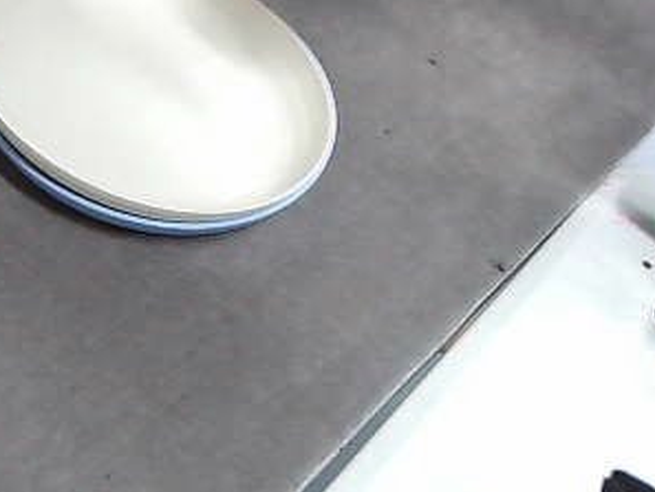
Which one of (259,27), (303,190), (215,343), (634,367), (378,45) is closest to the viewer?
(215,343)

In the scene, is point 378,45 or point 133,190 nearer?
point 133,190

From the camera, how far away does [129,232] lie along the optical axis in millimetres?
495

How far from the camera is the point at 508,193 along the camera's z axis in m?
0.61

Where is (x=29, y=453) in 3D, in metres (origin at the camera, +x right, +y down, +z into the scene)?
(-0.125, 0.087, 0.410)

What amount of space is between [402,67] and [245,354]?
9.94 inches

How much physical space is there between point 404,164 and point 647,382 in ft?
0.58

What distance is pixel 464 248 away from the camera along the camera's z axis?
1.857 feet

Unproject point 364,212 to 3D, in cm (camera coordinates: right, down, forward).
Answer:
(2.0, -1.8, 55.8)

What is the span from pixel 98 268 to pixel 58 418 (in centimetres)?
8.3

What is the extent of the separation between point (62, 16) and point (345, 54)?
18.0 centimetres

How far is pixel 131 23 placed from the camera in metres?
0.57

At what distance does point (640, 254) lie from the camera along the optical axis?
60.3 centimetres

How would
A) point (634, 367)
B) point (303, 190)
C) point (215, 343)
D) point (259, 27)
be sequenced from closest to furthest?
point (215, 343) → point (303, 190) → point (634, 367) → point (259, 27)

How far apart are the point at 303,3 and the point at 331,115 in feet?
0.44

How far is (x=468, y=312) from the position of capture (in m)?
0.54

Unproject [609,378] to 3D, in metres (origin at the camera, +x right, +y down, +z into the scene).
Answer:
(0.146, 0.069, 0.540)

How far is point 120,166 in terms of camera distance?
508 millimetres

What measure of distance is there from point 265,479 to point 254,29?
27.6cm

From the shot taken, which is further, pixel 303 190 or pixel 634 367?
pixel 634 367

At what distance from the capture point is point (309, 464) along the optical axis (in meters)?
0.45

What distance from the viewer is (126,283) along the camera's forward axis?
0.48m

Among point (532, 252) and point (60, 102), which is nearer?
point (60, 102)
